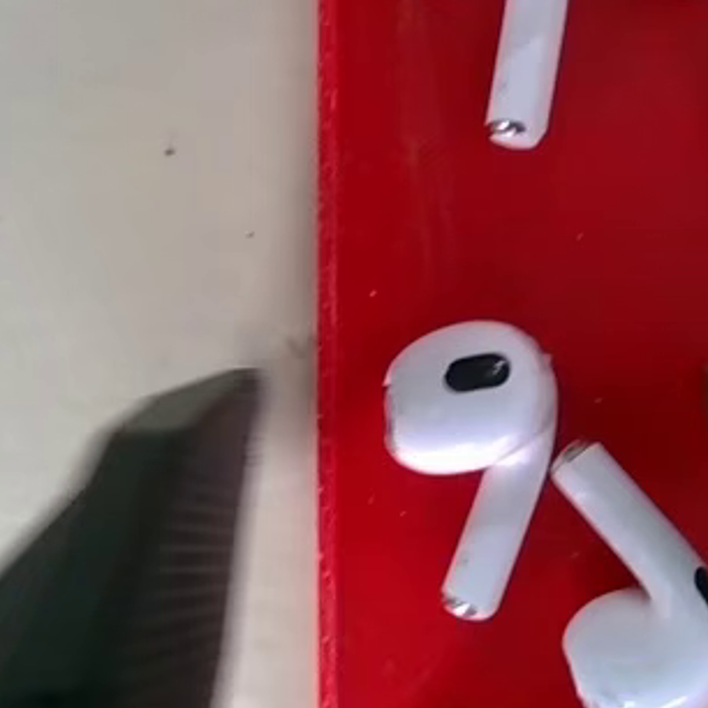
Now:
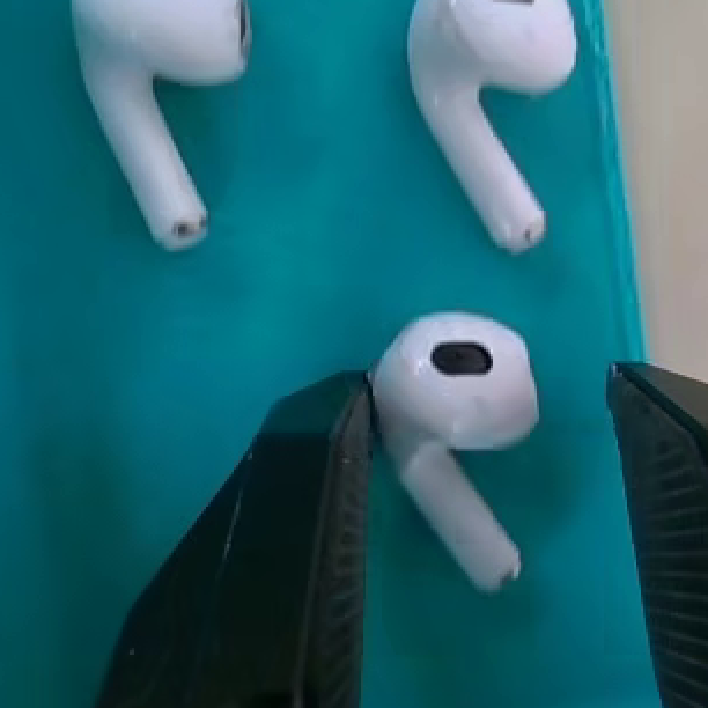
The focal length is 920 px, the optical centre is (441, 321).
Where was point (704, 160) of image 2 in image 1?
out of view
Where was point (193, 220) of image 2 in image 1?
moved
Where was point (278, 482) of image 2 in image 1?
on the gripper
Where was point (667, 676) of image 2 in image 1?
on the gripper
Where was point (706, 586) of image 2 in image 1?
on the gripper
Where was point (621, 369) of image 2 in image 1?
on the gripper
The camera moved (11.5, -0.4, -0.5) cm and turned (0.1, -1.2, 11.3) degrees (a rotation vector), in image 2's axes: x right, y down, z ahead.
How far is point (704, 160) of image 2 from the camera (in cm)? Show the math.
Match in image 1: out of view, so can't triangulate
Estimated depth: about 12.4 cm
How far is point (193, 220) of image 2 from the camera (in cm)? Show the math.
Match in image 1: it moved, so can't triangulate
Estimated depth: about 9.5 cm
